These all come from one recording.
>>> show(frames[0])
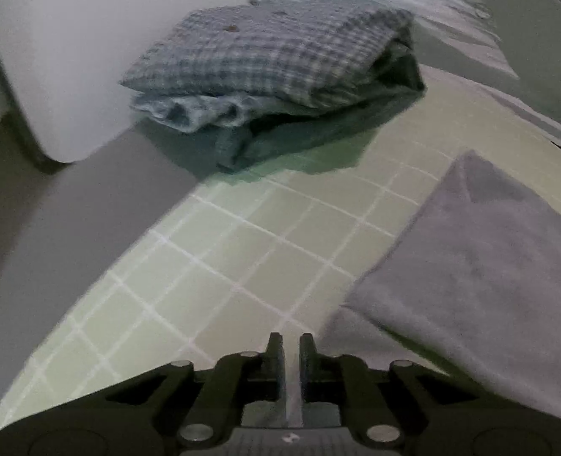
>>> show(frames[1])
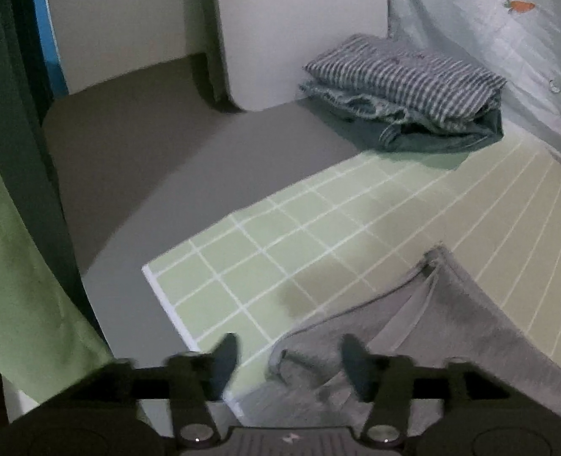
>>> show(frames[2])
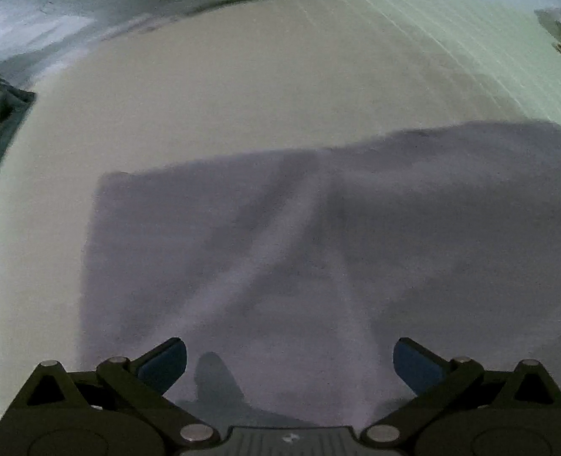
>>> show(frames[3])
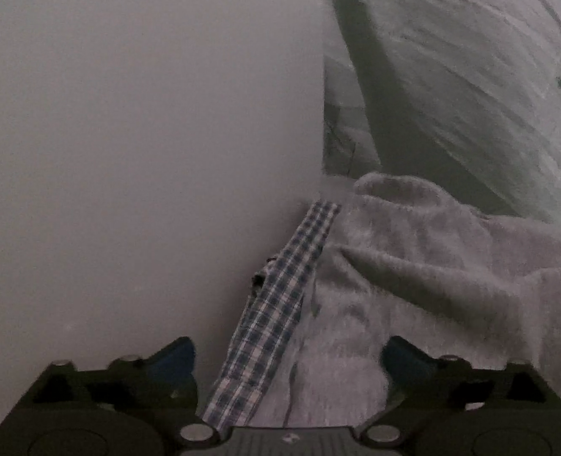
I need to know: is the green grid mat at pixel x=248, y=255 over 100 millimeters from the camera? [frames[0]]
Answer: Yes.
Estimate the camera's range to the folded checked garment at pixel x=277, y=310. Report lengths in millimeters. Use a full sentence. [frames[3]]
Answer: The folded checked garment at pixel x=277, y=310 appears at a camera distance of 172 millimeters.
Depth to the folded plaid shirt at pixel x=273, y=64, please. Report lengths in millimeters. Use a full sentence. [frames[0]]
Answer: Looking through the camera, the folded plaid shirt at pixel x=273, y=64 is about 213 millimeters away.
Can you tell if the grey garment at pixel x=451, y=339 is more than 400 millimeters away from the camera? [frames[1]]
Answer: No.
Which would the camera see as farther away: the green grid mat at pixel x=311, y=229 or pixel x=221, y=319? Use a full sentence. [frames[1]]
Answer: Depth comparison of the green grid mat at pixel x=311, y=229 and pixel x=221, y=319: the farther is the green grid mat at pixel x=311, y=229.
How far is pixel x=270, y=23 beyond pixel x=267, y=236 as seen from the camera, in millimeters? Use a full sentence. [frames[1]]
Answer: From the viewpoint, pixel x=270, y=23 is farther than pixel x=267, y=236 by approximately 110 millimeters.
